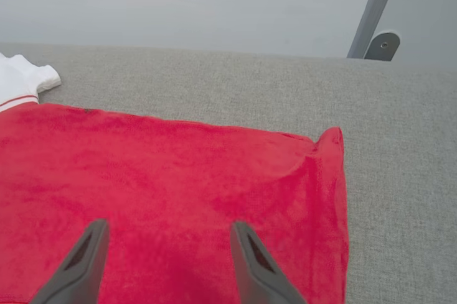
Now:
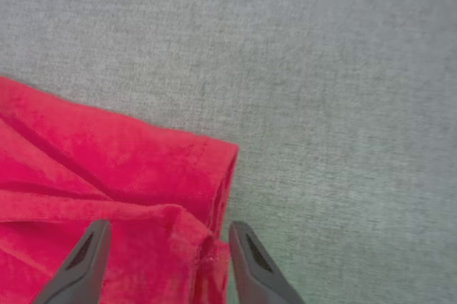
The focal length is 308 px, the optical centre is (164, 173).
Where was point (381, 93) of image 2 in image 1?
[443, 239]
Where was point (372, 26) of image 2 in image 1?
[426, 193]
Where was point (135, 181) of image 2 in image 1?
hidden
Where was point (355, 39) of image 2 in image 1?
[416, 201]
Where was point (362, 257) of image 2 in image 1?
out of view
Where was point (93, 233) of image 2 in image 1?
on the gripper
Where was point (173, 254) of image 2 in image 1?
out of view
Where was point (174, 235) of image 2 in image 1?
out of view
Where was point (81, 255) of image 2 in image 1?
on the gripper
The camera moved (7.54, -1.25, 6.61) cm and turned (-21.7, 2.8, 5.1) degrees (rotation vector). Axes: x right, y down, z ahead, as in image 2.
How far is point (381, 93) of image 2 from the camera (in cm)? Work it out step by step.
Match in image 1: (443, 239)
Lens distortion: too large to triangulate
Estimated depth ≈ 14.2 cm
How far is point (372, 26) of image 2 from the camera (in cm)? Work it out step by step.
Match in image 1: (426, 193)
Lens distortion: too large to triangulate
Estimated depth ≈ 15.0 cm
